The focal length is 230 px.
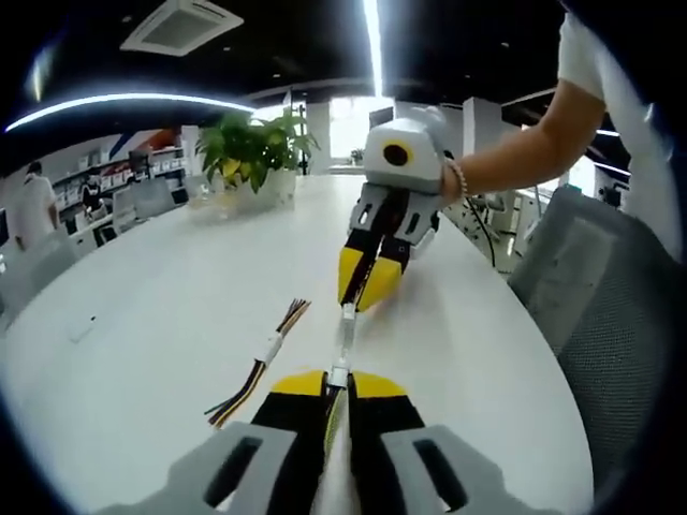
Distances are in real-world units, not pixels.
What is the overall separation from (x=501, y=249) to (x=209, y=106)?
6790mm

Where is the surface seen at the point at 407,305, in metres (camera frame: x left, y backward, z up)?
(-0.072, -0.235, -0.042)

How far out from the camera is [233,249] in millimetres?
385

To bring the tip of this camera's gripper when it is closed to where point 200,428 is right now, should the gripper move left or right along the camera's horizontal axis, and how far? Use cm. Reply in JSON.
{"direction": "left", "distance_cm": 9.5}

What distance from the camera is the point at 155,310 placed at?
0.709ft

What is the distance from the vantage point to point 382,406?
0.07m

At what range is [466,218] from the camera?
343.3 cm

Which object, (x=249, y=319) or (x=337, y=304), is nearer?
(x=249, y=319)

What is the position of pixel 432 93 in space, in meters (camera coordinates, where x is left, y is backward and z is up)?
(-2.082, -3.745, 3.948)

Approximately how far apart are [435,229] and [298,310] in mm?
158

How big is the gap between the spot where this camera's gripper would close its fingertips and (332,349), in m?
0.06

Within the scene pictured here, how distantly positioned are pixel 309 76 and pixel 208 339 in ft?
17.53

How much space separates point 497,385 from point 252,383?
0.633 ft

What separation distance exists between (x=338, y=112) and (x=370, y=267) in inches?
228.07

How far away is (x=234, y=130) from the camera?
1.634ft

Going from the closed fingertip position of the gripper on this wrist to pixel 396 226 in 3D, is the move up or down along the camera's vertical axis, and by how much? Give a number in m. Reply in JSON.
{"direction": "up", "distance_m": 0.092}

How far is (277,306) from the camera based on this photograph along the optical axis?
0.777ft

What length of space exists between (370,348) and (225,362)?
0.13m

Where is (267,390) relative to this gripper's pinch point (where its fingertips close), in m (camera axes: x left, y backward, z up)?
(0.052, -0.020, -0.041)

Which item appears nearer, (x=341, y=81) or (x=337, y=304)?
(x=337, y=304)

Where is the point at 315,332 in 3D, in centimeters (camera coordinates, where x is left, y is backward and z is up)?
(2.4, -20.3, -6.0)

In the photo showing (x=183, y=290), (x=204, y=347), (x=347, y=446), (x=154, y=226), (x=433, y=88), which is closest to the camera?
(x=347, y=446)

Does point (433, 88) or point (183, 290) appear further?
point (433, 88)

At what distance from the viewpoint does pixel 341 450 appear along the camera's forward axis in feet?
0.34

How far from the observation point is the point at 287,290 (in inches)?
10.46

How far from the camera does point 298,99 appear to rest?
4.49 meters

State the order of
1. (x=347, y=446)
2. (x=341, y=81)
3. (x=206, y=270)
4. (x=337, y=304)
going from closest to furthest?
(x=347, y=446) → (x=337, y=304) → (x=206, y=270) → (x=341, y=81)
